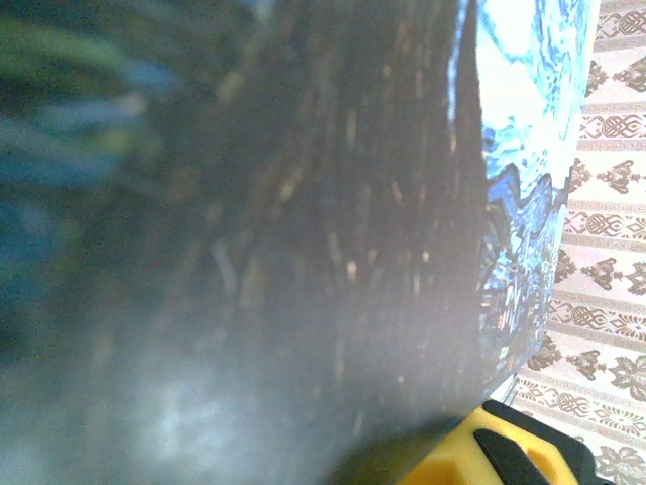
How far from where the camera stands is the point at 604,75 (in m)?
0.565

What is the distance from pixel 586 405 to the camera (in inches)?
23.38

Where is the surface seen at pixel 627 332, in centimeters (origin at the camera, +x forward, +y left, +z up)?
(56.2, -43.5, -13.0)

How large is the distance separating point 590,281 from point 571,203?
0.395 ft

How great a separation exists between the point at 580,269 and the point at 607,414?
0.718 ft

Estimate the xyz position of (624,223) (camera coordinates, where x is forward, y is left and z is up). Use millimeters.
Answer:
(559, -428, 28)

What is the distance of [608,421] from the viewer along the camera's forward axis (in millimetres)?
580

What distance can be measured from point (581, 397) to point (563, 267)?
20.1 cm

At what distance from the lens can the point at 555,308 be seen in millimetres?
611

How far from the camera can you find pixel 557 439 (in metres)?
0.129

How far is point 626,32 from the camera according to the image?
54.9 centimetres

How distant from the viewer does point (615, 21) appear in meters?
0.555

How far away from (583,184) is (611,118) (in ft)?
0.320

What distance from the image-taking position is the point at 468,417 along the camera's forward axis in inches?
2.76

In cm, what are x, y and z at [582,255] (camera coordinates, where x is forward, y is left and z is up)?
(58.9, -38.8, -1.8)

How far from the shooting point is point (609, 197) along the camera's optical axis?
568 millimetres

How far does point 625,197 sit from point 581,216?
5.8 centimetres

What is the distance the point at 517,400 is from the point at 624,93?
0.496 metres
